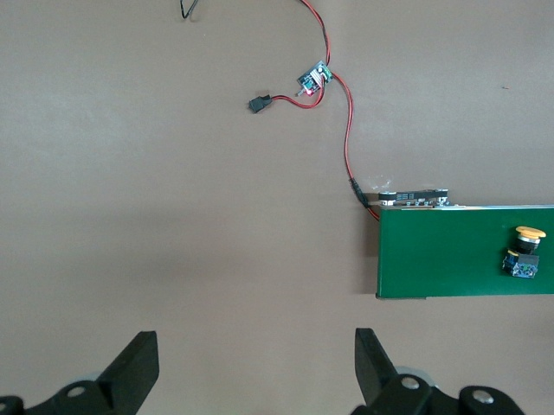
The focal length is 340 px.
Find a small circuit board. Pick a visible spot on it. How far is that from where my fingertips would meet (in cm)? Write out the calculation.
Where the fingertips would meet: at (258, 337), depth ~ 16.4 cm
Small circuit board: at (318, 77), depth ~ 55.1 cm
Forward = object depth - fingertip depth = 55.1 - 16.4 = 38.7 cm
Right of the fingertips ~ 7.3 cm
Down from the fingertips ~ -28.3 cm
Total distance = sqrt(forward**2 + right**2 + down**2) = sqrt(38.7**2 + 7.3**2 + (-28.3)**2) = 48.5 cm
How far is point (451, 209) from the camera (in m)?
0.531
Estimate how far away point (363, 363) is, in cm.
13.4
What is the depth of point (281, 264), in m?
0.617
